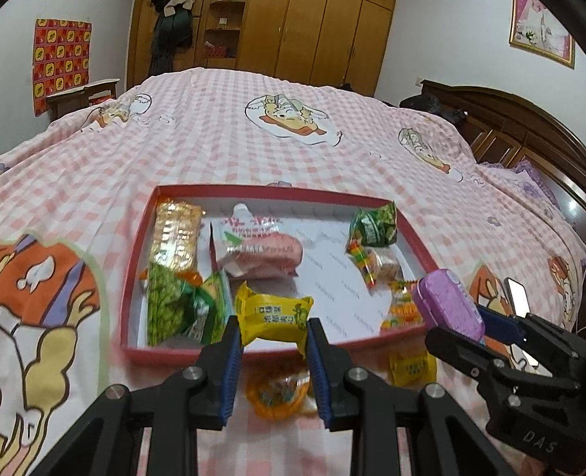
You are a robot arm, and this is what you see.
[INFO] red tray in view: yes
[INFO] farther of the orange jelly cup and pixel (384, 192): pixel (384, 192)
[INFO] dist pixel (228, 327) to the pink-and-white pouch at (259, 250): 3.9 inches
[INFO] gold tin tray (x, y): not found
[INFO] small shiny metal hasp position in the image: small shiny metal hasp not found
